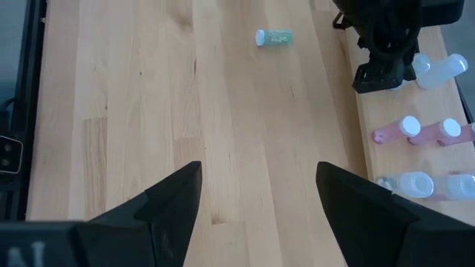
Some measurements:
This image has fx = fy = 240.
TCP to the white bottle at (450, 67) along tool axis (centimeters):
28
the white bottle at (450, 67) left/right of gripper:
right
